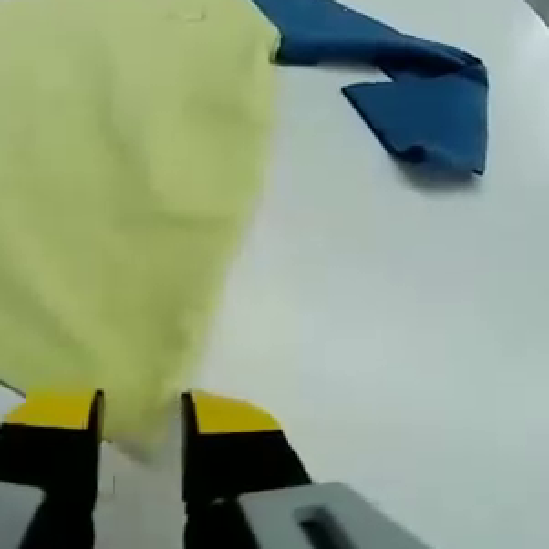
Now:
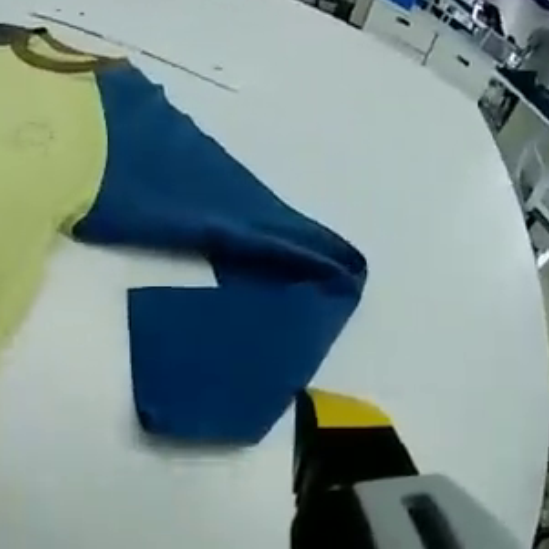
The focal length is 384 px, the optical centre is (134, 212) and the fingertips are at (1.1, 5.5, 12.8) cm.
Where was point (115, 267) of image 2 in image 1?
[321, 77]
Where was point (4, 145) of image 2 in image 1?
[166, 23]
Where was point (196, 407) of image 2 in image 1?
[436, 143]
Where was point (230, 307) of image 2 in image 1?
[413, 90]
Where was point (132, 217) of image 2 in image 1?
[314, 46]
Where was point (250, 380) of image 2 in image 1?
[455, 126]
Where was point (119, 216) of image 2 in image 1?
[304, 46]
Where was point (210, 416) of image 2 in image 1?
[448, 149]
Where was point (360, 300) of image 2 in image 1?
[488, 84]
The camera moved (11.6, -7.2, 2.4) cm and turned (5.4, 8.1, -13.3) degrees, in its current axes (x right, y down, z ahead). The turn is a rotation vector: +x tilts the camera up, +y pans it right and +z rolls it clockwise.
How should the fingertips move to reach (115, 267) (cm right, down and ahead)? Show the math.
In image 1: (321, 77)
Lens distortion: too large to triangulate
Estimated depth ≈ 21.9 cm
Right of the camera = (x - centre x) * depth / focal length = (115 - 134) * 21.9 / 384 = -1.1 cm
Down from the camera = (y - centre y) * depth / focal length = (267 - 212) * 21.9 / 384 = 3.1 cm
From the fingertips = (right, down, depth) - fingertips = (-1.1, 3.1, 21.9) - (1.1, 5.5, 12.8) = (-2.2, -2.4, 9.1) cm
Would closing now pinch that exact spot? no
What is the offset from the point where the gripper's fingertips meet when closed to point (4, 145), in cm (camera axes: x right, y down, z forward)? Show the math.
In image 1: (166, 23)
Lens distortion: too large to triangulate
Estimated depth ≈ 26.9 cm
Right of the camera ≈ -9.6 cm
Down from the camera ≈ -5.0 cm
From the fingertips = (right, down, depth) - fingertips = (-9.6, -5.0, 26.9) - (1.1, 5.5, 12.8) = (-10.7, -10.5, 14.1) cm
Would closing now pinch that exact spot? no
